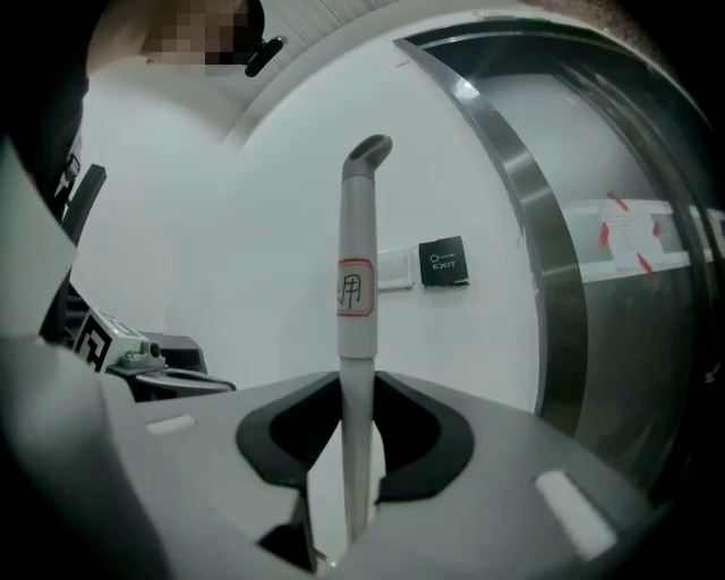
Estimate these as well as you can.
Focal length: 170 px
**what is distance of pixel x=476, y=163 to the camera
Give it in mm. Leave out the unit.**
312

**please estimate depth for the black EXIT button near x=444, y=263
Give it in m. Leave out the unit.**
0.320

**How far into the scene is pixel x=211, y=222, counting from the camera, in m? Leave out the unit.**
0.987

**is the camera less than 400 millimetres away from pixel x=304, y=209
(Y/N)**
N

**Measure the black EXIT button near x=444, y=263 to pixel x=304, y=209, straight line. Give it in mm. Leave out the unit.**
500

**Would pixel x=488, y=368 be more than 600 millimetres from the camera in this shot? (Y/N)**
N

